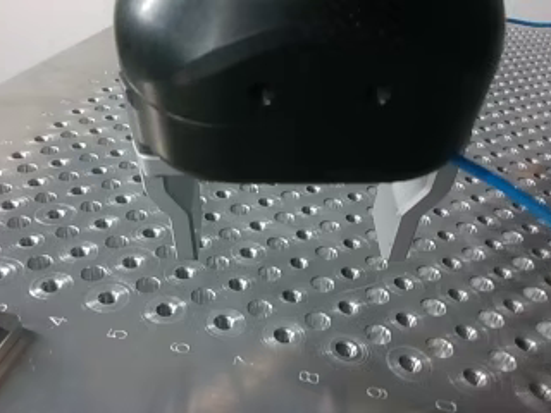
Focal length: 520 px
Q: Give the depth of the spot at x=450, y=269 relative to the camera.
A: 8.3 in
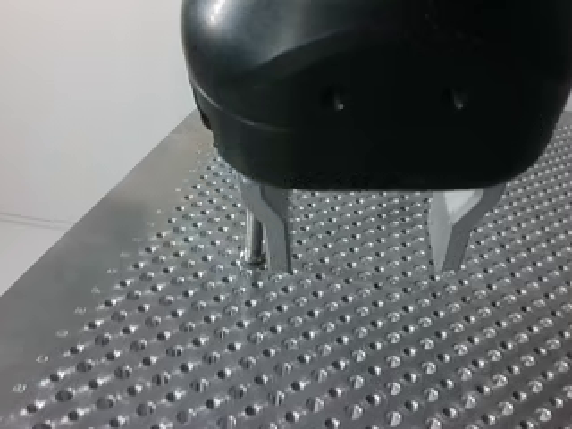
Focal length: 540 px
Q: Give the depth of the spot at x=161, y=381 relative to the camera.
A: 11.2 in
